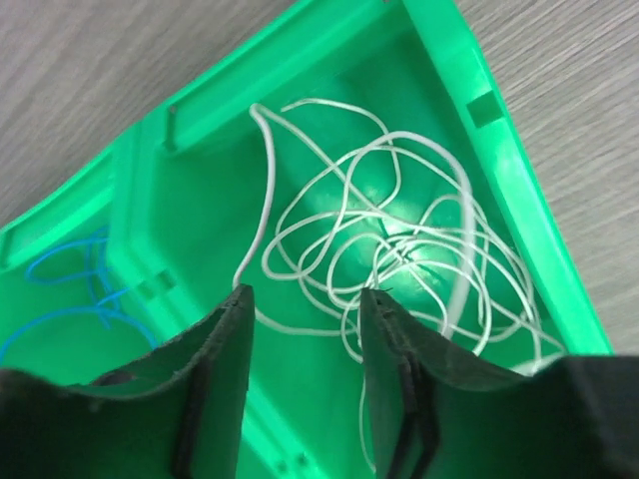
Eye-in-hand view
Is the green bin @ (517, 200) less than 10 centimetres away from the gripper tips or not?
yes

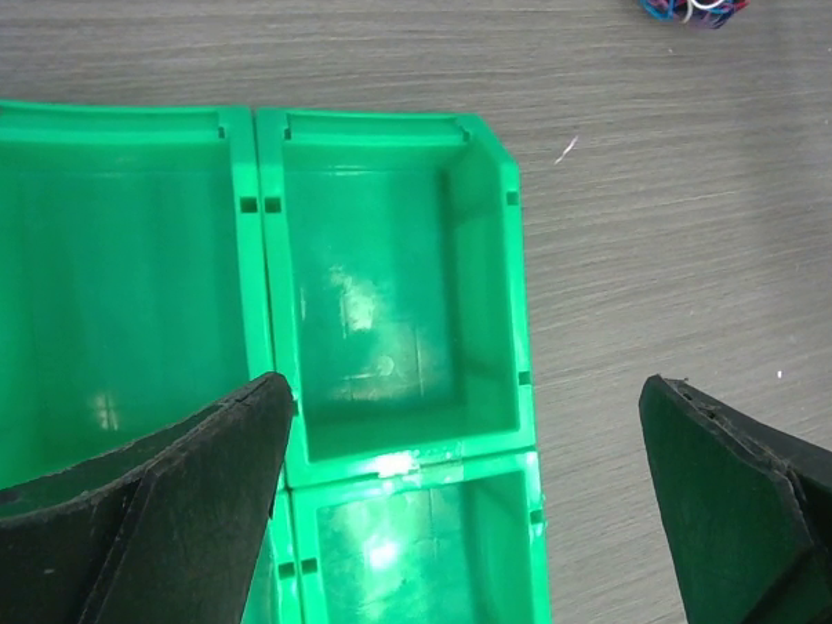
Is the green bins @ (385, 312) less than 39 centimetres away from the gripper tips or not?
yes

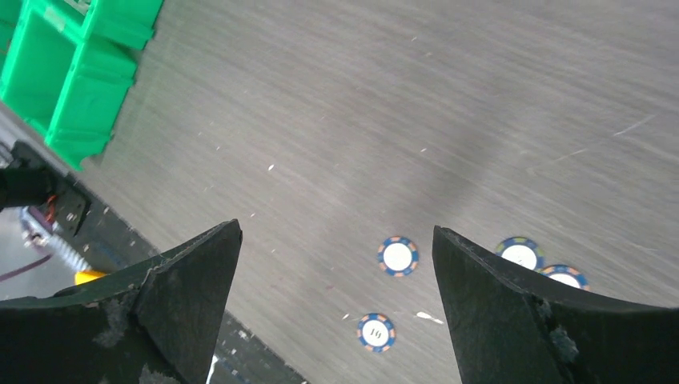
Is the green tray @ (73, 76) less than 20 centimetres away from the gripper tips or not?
no

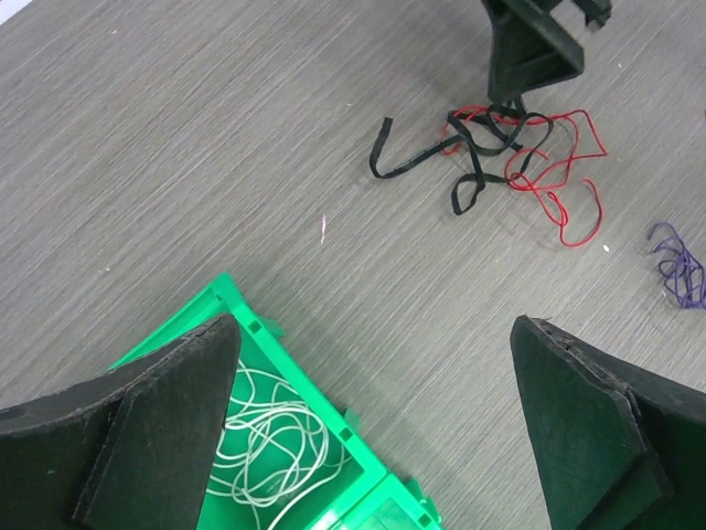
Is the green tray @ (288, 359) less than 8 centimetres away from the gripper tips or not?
no

